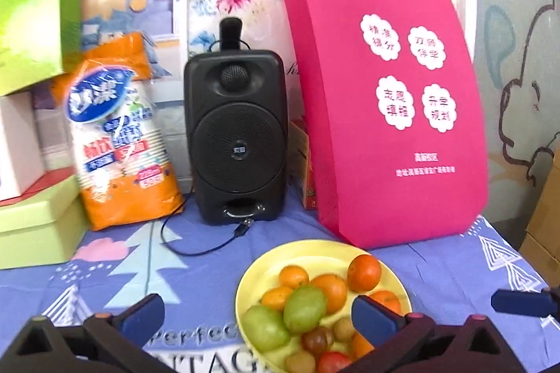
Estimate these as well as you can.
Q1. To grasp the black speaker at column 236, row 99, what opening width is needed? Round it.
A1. 12 cm.

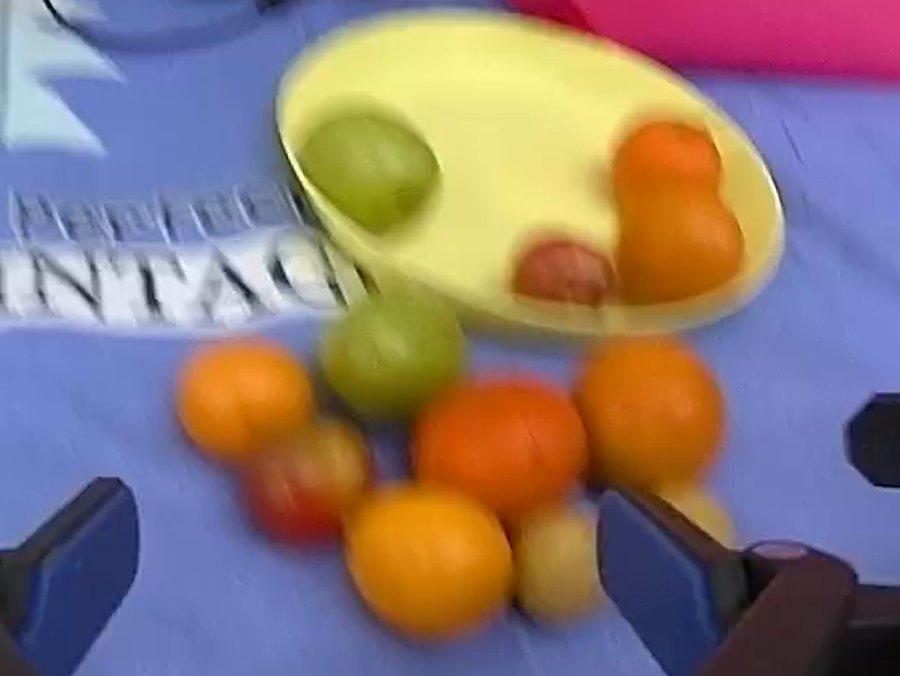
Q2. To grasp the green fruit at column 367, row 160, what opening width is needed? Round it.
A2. 4 cm.

